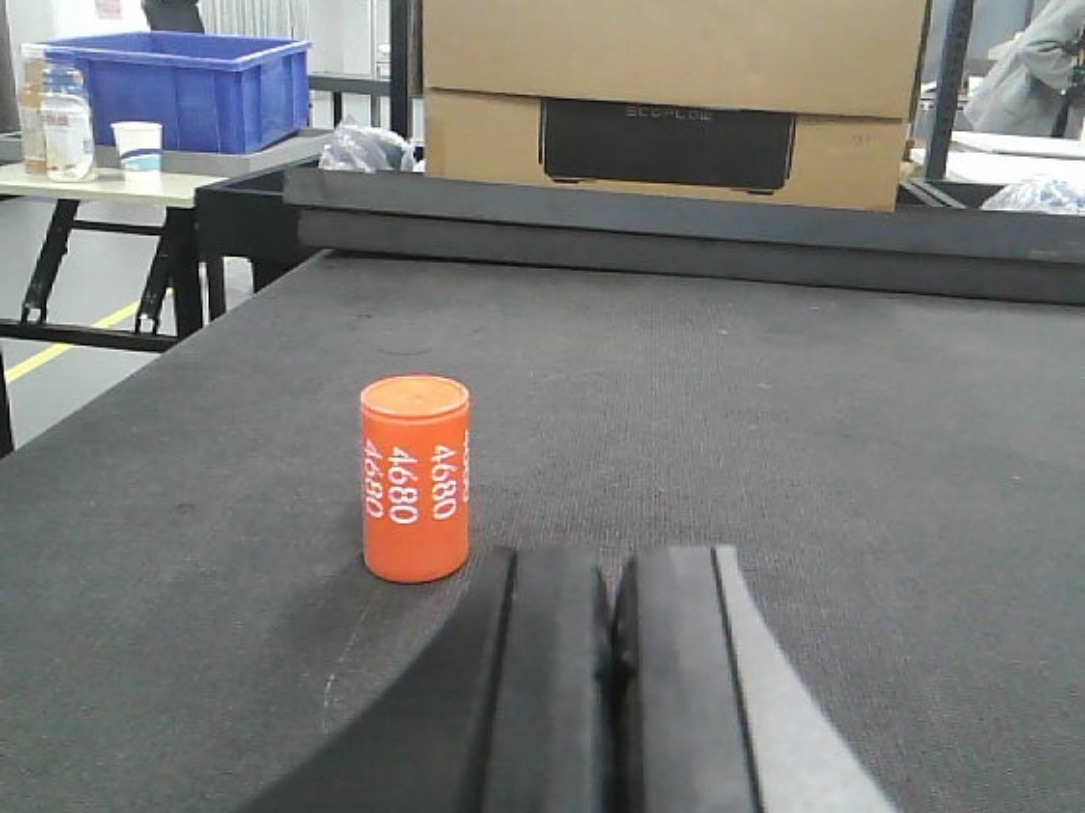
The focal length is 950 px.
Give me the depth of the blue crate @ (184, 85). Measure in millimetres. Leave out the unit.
1522
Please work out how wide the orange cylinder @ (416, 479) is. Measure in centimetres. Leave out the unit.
4.4
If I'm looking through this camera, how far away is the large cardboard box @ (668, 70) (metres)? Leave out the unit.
0.900
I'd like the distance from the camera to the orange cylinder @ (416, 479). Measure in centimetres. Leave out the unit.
40.2
